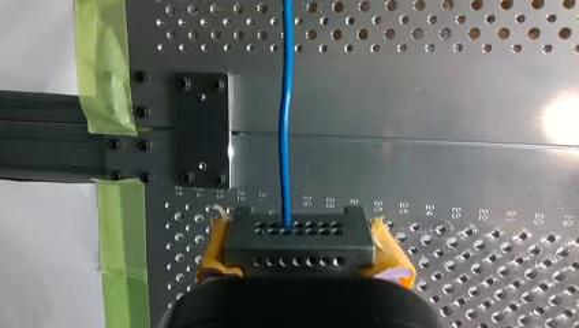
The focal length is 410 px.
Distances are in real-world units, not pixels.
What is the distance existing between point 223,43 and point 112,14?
0.104 meters

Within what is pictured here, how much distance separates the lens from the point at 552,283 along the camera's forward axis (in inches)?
12.71

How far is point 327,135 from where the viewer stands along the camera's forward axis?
0.338 metres

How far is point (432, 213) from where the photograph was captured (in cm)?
33.2

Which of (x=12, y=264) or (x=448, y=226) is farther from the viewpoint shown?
(x=12, y=264)

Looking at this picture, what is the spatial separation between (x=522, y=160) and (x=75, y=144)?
393mm

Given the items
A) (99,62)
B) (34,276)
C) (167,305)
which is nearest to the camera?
(99,62)

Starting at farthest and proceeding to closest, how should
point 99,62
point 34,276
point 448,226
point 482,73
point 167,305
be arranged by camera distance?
1. point 34,276
2. point 167,305
3. point 99,62
4. point 448,226
5. point 482,73

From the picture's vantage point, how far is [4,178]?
0.424 metres

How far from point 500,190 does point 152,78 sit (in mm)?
302

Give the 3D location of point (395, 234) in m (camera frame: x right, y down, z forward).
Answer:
(0.086, 0.049, 0.342)

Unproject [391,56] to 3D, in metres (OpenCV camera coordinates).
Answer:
(0.077, -0.091, 0.316)

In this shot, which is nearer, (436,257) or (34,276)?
(436,257)

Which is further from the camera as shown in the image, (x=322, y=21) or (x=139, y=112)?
(x=139, y=112)

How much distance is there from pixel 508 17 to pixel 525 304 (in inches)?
8.71

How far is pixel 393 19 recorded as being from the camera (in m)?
0.310

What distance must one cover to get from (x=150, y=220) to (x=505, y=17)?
1.112 feet

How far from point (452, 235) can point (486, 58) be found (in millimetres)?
138

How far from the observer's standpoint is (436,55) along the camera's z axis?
309 mm

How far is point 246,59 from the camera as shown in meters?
0.340

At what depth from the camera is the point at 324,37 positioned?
0.324 m

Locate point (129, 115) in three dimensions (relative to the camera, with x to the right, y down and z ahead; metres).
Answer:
(-0.146, -0.054, 0.371)

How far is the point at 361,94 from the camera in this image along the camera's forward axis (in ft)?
1.071
